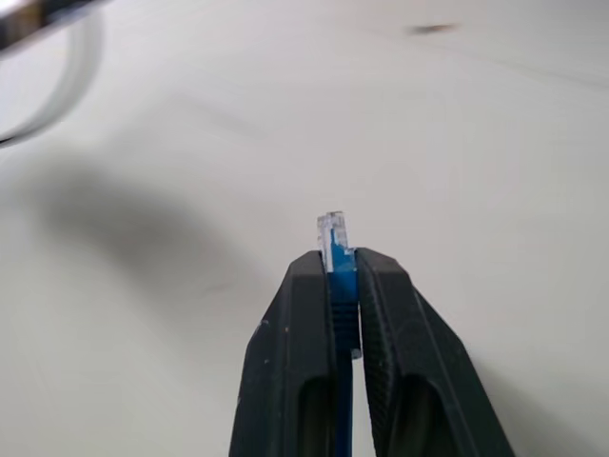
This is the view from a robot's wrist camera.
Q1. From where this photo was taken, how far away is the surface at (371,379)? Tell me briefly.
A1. Depth: 7.3 centimeters.

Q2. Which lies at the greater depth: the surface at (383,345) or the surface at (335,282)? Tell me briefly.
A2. That's the surface at (335,282).

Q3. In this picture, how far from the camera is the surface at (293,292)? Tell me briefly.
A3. Close to 7.2 centimeters.

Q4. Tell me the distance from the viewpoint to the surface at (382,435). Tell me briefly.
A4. Roughly 6.7 centimeters.

